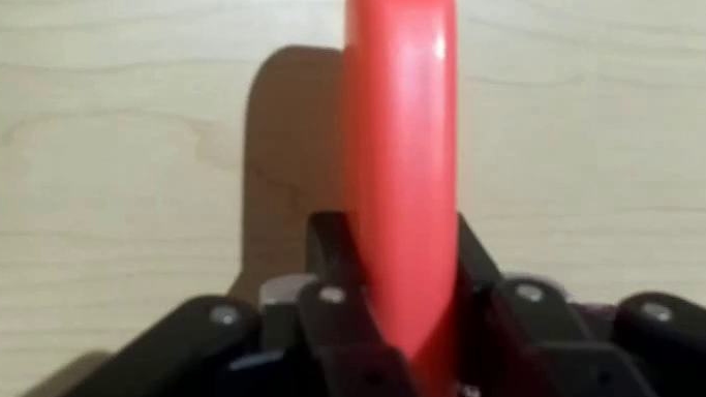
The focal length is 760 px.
1. how far between the orange case located at 402,112 and point 484,182
(in inches) A rough figure will do. Don't use digits.
Three inches
2. Judging by depth only, is the orange case located at 402,112 nearer to the viewer than point 84,263? Yes or no?
Yes
3. Please report the distance between the lens and point 143,359. (in inches) A rough figure will do. Don't use digits.
Four inches
4. Compute the depth of point 584,17 in camera coordinates. (in inches) A rough figure will do. Don't use digits.
Nine inches
5. Which object lies further away from the lens, point 339,338 or point 60,366?
Point 60,366
6. distance from camera to point 484,182? (in inches) A rough figure will do. Don't use digits.
Eight inches
